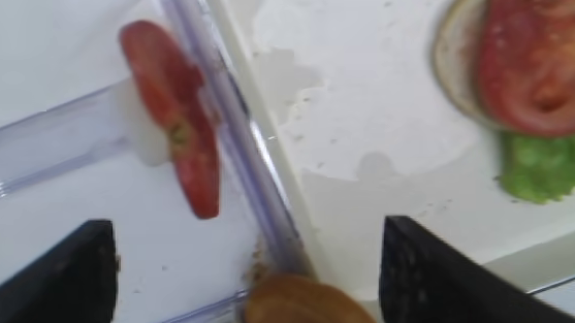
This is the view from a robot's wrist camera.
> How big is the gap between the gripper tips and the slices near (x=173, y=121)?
0.101 meters.
